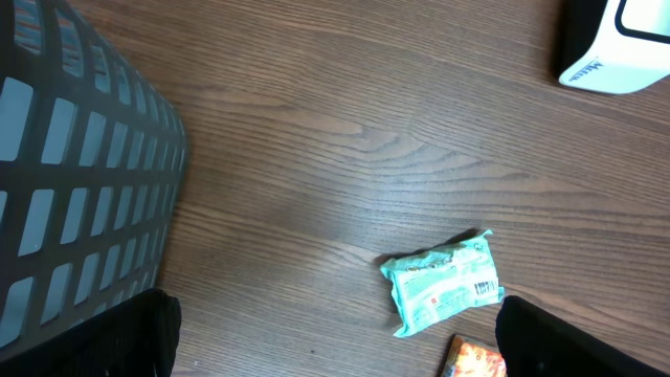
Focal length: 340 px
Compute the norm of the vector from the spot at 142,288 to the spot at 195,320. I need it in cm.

9.0 cm

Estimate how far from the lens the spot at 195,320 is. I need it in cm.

34.5 cm

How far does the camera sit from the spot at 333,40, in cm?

35.1 cm

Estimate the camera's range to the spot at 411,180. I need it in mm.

357 mm

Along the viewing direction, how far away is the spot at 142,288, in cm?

27.5 cm

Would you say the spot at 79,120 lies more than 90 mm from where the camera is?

yep

